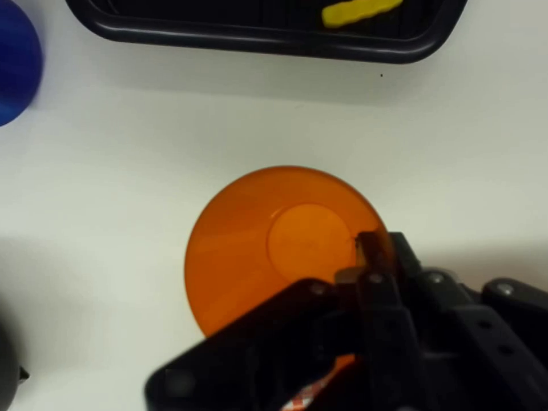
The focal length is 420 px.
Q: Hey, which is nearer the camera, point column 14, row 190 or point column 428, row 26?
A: point column 428, row 26
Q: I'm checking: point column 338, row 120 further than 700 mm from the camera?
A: no
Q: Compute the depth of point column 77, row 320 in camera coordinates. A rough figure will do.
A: 318 mm
